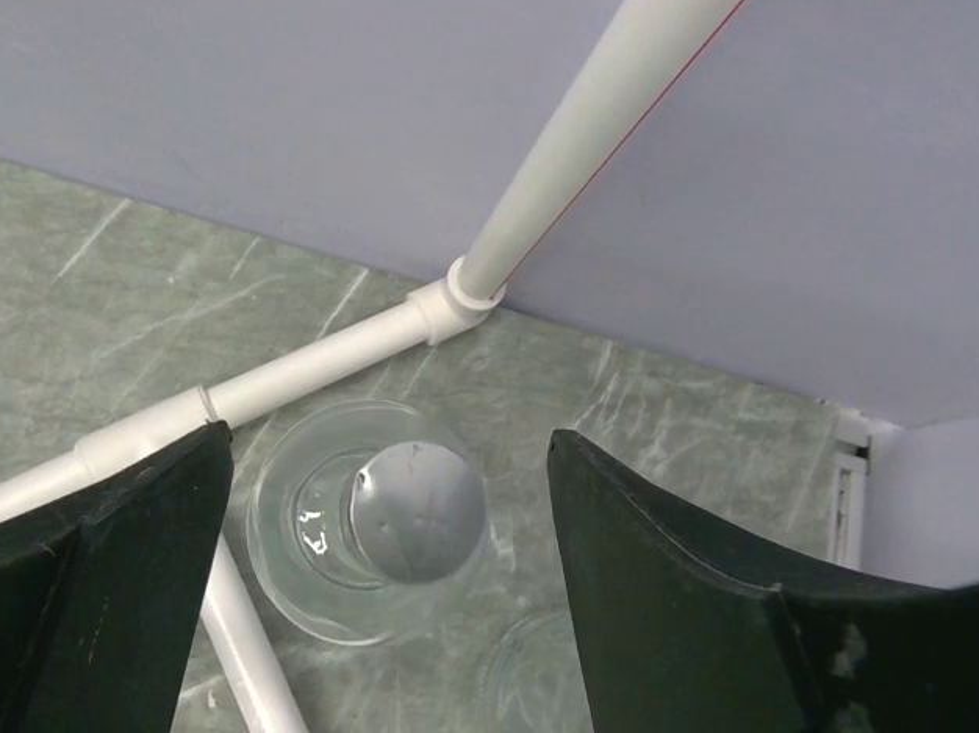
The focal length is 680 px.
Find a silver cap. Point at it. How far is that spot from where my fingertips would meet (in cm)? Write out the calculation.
Where the fingertips would meet: at (386, 440), depth ~ 14.9 cm
Silver cap: at (416, 514), depth ~ 15.3 cm
Forward = object depth - fingertip depth = 15.3 - 14.9 = 0.4 cm
Right of the fingertips ~ 0.7 cm
Down from the fingertips ~ 1.8 cm
Total distance = sqrt(forward**2 + right**2 + down**2) = sqrt(0.4**2 + 0.7**2 + 1.8**2) = 2.0 cm
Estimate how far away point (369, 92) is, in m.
0.267
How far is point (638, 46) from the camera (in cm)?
18.4
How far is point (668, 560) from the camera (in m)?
0.076
